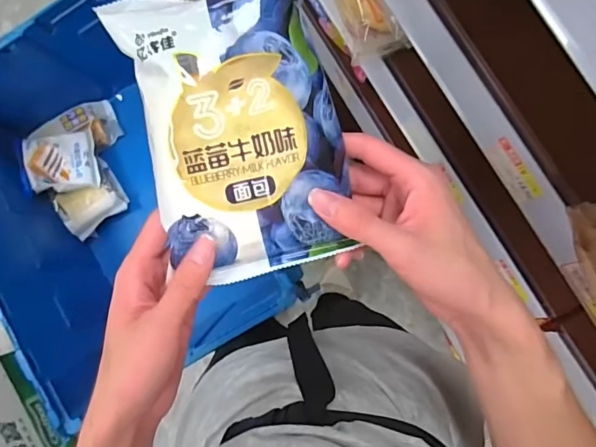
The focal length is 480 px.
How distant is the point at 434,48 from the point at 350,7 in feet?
0.627

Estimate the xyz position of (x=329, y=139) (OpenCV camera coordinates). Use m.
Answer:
(0.019, -0.053, 0.298)

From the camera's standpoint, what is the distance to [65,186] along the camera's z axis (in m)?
0.883

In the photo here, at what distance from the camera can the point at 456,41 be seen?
45.8 centimetres

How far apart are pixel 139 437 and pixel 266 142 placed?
20.8 cm

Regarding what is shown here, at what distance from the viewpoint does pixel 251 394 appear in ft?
1.570

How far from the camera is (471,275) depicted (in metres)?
0.298

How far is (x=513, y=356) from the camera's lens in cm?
31.9

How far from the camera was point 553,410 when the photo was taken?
1.062ft

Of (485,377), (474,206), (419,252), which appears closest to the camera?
(419,252)

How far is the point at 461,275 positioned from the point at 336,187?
92 mm

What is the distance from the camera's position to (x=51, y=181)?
0.875m

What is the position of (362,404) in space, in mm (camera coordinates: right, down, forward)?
(56, 160, 434)

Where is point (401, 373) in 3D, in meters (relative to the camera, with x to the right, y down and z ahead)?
(0.100, 0.146, 0.482)

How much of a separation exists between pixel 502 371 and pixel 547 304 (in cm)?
38.4

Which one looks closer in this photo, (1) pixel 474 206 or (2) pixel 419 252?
(2) pixel 419 252

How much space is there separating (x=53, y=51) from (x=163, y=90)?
2.114ft

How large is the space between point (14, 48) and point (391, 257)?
72.3cm

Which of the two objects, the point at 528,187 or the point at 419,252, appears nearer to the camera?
the point at 419,252

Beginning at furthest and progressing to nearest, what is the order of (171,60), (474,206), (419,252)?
1. (474,206)
2. (419,252)
3. (171,60)

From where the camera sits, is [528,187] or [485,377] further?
[528,187]

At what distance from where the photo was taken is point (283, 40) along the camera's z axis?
274 mm

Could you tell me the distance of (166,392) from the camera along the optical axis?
0.316 m
